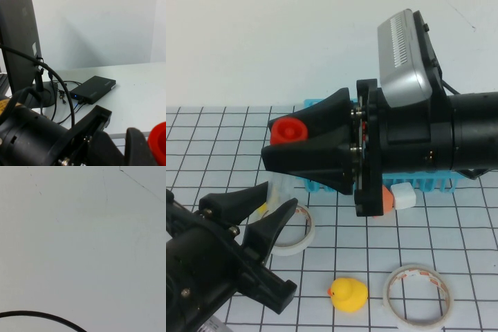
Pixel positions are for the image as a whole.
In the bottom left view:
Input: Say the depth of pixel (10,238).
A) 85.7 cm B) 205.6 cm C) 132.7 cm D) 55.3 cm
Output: A
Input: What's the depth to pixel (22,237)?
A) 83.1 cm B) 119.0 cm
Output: A
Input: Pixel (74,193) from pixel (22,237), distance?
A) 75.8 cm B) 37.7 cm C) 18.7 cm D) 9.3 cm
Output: C
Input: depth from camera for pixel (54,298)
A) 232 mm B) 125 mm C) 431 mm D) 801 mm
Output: D
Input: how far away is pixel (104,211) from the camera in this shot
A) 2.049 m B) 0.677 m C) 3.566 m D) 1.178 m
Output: B
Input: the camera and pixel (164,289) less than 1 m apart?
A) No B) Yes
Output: B
